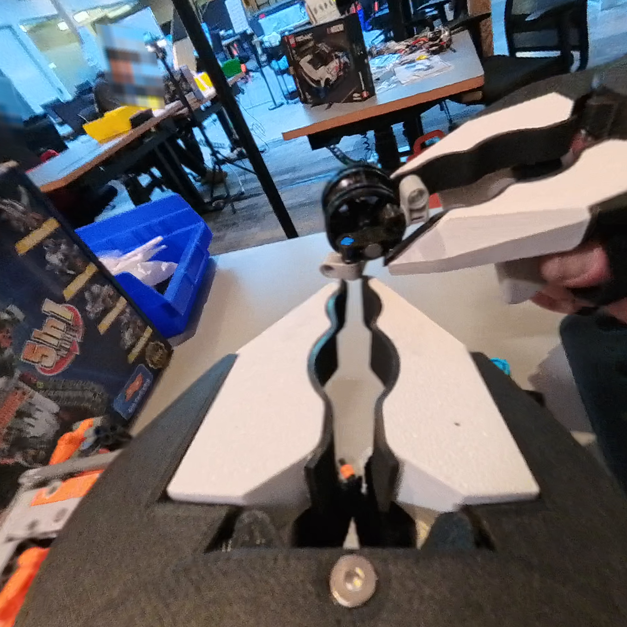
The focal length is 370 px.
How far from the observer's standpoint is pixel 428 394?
0.080 metres

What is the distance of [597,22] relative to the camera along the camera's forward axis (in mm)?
3187

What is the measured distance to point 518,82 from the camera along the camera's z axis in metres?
1.550

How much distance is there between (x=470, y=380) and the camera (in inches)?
3.23

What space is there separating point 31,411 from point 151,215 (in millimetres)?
358

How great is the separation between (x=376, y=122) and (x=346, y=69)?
220 mm

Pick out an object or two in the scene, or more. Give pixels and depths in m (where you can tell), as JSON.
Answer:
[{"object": "pale table", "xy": [277, 294], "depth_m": 0.472}, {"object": "light grey connector", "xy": [338, 271], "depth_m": 0.135}, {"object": "black wheel hub", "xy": [357, 207], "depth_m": 0.127}, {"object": "orange-and-grey model", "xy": [30, 526], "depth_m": 0.185}, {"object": "dark blue kit box", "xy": [6, 333], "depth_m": 0.306}, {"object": "blue bin", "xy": [161, 260]}]

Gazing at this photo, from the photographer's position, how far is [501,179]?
15.8 centimetres

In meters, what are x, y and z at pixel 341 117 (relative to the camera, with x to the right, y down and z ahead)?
(0.119, -0.717, 1.375)

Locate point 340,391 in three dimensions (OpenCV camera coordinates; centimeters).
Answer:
(2.7, 6.6, 32.0)

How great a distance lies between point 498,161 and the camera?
0.150m

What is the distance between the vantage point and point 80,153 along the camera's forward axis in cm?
237.4

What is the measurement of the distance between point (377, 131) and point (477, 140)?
1443 millimetres

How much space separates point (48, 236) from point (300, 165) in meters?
3.173

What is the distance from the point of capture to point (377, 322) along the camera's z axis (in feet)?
0.346
